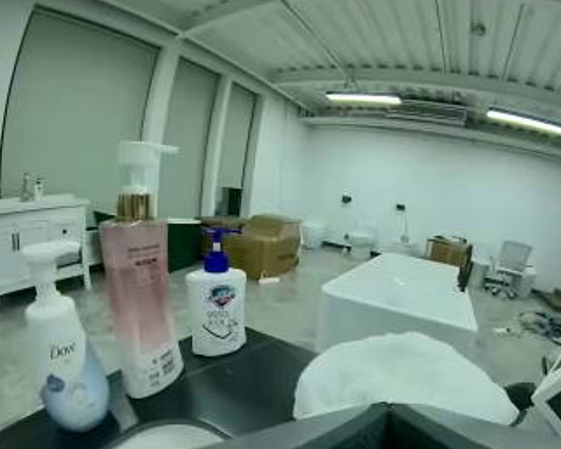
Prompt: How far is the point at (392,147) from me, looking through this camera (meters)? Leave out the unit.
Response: 4.753

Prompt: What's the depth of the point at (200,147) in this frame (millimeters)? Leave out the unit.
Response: 4095

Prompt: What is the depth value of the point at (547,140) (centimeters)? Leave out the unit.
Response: 290.1

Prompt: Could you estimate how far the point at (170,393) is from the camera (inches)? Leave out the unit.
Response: 10.9

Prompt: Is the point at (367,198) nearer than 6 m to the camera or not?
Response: Yep.

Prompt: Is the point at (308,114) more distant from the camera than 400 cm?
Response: Yep.

